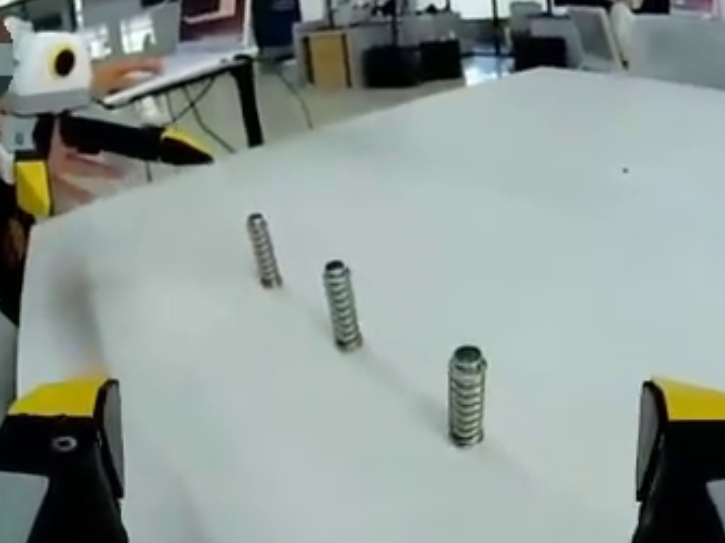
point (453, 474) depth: 19.1 centimetres.
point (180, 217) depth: 49.1 centimetres.
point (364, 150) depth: 61.5 centimetres.
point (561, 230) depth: 35.7 centimetres.
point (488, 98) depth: 80.8 centimetres.
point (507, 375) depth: 23.8 centimetres.
